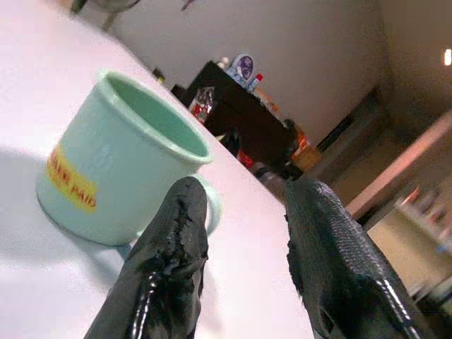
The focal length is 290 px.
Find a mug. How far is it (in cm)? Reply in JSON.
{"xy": [121, 164], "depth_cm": 14.2}
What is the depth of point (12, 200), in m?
0.155
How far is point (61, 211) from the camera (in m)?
0.153
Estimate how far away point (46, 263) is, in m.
0.139
